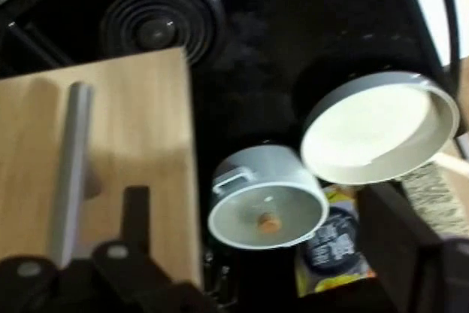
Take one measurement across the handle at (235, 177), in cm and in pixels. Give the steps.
Actual size ≈ 8.9 cm
Edges: (211, 190), (250, 170)
Apparent size = √((250 - 211)² + (190 - 170)²) = 44 px
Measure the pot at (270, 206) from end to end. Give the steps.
Actual size ≈ 23.5 cm
Edges: (212, 197), (325, 197)
Apparent size = 325 - 212 = 113 px
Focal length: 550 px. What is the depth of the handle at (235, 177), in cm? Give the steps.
Distance from the camera = focal length × actual size / apparent size = 550 × 8.9 / 44 = 111.2 cm
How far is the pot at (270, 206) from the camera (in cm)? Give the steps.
Distance from the camera = focal length × actual size / apparent size = 550 × 23.5 / 113 = 114.4 cm
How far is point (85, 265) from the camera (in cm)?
12.5
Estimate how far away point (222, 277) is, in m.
1.273
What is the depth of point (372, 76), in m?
1.015
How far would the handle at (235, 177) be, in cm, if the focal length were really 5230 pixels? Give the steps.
Distance from the camera = focal length × actual size / apparent size = 5230 × 8.9 / 44 = 1057.9 cm
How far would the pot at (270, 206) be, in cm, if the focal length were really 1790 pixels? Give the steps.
Distance from the camera = focal length × actual size / apparent size = 1790 × 23.5 / 113 = 372.3 cm
